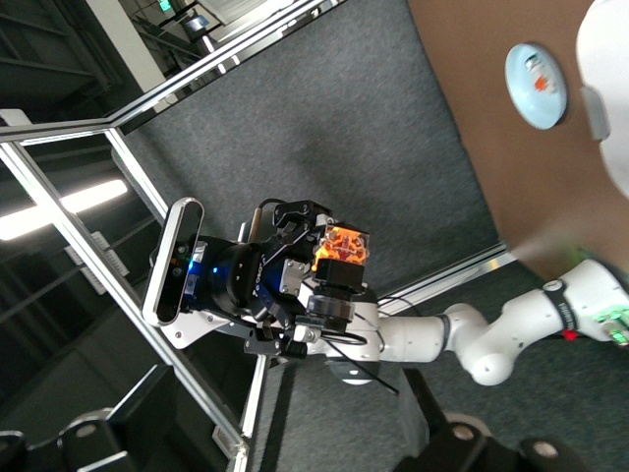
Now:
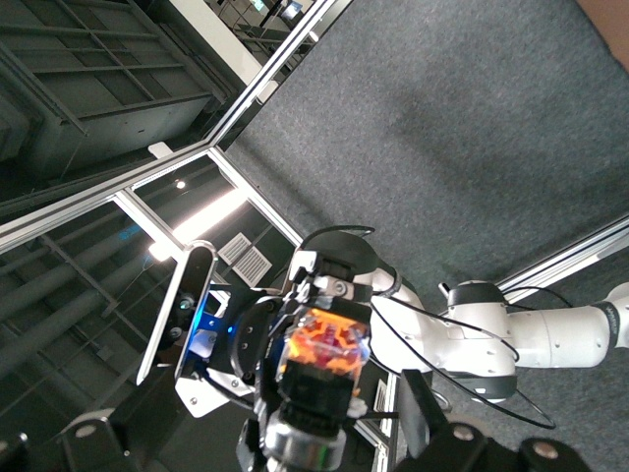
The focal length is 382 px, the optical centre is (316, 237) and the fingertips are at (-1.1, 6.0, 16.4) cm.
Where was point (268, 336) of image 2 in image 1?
[260, 268]
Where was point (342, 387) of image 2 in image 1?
[356, 271]
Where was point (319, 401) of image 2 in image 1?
[344, 279]
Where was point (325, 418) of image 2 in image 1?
[347, 289]
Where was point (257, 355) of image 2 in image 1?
[248, 284]
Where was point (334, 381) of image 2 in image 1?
[351, 267]
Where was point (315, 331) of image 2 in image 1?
[336, 240]
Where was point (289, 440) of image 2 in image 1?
[325, 302]
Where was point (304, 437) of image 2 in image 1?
[334, 300]
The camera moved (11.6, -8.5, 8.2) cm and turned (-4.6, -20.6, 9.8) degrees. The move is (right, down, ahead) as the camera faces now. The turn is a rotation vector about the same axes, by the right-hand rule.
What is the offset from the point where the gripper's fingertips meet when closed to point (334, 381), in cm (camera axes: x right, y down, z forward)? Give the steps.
In image 1: (351, 267)
Lens distortion: small
With the camera's turn undone = (351, 267) rotated by (4.6, 20.6, -9.8) degrees = (503, 218)
Parallax in x = 503 - 334 = 169 px
Pixels from centre = 503 - 316 = 187 px
Depth = (focal length · move right - pixels from centre · move ahead) / parallax = (382 · 11.6 - 187 · 8.2) / 169 = (4431.2 - 1533.4) / 169 = 2897.8 / 169 = 17.1 cm
Right of the camera = (x - centre x) · depth / focal length = (334 - 316) · 17.1 / 382 = 0.8 cm
Down from the camera = (y - centre y) · depth / focal length = (381 - 237) · 17.1 / 382 = 6.4 cm
From the fingertips = (right, down, depth) - fingertips = (0.8, 6.4, 17.1) - (-1.1, 6.0, 16.4) = (1.9, 0.4, 0.7) cm
Between the fingers? maybe
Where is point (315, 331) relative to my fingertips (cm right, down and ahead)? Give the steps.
In image 1: (336, 240)
Lens distortion: small
With the camera's turn undone = (336, 240) rotated by (4.6, 20.6, -9.8) degrees = (480, 192)
Parallax in x = 480 - 315 = 165 px
Pixels from centre = 480 - 316 = 164 px
Depth = (focal length · move right - pixels from centre · move ahead) / parallax = (382 · 11.6 - 164 · 8.2) / 165 = (4431.2 - 1344.8) / 165 = 3086.4 / 165 = 18.7 cm
Right of the camera = (x - centre x) · depth / focal length = (315 - 316) · 18.7 / 382 = 0.0 cm
Down from the camera = (y - centre y) · depth / focal length = (331 - 237) · 18.7 / 382 = 4.6 cm
From the fingertips = (right, down, depth) - fingertips = (0.0, 4.6, 18.7) - (-1.1, 6.0, 16.4) = (1.1, -1.4, 2.3) cm
Between the fingers? no
